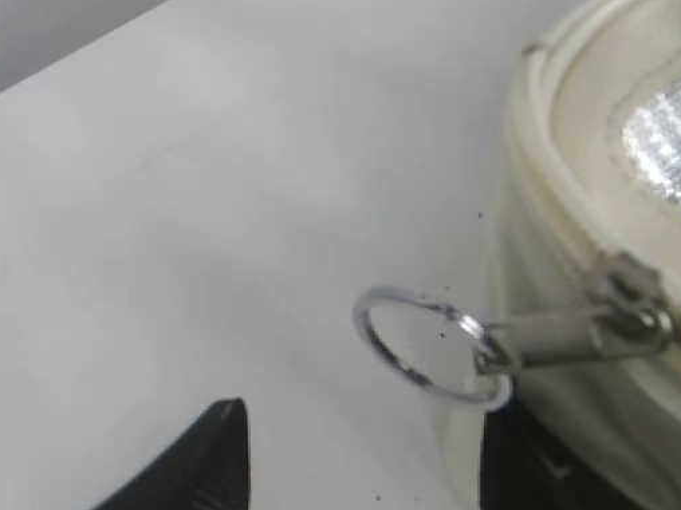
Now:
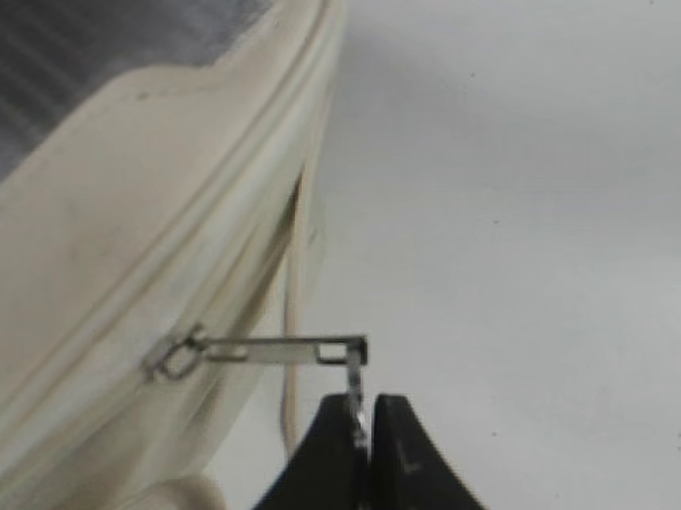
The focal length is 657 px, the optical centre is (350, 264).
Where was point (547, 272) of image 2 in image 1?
out of view
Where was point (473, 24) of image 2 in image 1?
out of view
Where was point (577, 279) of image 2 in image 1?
out of view
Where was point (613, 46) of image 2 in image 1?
out of view
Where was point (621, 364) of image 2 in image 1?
out of view
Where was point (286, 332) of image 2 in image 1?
out of view
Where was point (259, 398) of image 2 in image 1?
out of view
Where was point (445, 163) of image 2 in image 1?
out of view
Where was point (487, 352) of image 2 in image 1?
out of view
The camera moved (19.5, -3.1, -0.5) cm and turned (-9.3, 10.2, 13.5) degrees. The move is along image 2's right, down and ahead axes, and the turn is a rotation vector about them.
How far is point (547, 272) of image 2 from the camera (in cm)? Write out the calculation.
Same point in image 1: out of view, so can't triangulate
Depth by eye ≈ 24.6 cm
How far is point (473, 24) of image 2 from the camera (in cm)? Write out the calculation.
Same point in image 1: out of view, so can't triangulate
Depth by eye ≈ 29.5 cm
